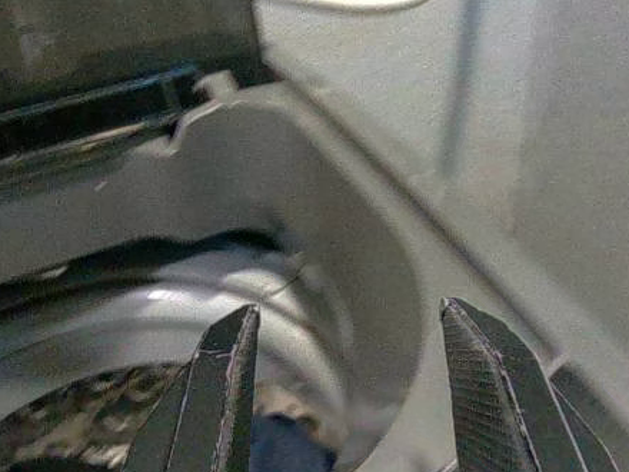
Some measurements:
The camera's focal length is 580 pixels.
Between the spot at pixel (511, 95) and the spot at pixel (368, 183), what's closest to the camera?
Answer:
spot at pixel (368, 183)
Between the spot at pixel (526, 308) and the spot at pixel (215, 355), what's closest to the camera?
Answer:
spot at pixel (215, 355)
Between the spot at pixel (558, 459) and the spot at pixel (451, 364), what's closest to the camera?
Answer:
spot at pixel (558, 459)
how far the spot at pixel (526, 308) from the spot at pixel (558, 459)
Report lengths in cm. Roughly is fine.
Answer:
10
